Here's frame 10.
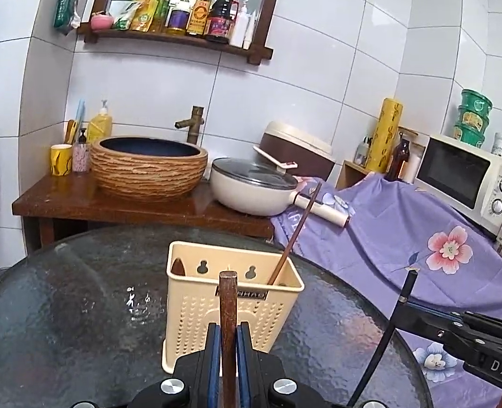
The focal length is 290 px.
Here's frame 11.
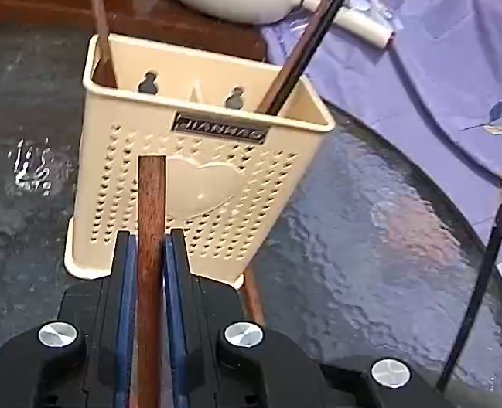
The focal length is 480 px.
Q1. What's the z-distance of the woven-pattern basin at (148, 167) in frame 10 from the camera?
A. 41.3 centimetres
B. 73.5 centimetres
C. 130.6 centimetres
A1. B

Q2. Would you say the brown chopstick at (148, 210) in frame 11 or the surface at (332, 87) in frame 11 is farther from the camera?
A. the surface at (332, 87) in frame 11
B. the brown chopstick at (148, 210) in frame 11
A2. A

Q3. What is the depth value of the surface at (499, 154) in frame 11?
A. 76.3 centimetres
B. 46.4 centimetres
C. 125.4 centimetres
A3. A

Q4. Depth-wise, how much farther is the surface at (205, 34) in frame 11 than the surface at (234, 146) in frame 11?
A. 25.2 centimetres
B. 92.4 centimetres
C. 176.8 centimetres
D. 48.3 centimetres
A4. D

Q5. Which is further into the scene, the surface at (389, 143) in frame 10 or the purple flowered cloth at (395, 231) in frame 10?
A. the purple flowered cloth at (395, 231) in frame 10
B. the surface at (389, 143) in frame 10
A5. B

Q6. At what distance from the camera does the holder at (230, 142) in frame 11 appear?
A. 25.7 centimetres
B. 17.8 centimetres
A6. A

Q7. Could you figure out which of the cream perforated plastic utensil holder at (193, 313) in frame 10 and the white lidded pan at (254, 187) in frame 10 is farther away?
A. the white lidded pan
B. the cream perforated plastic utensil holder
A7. A

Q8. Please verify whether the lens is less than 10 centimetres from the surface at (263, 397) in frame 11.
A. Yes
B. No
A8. A

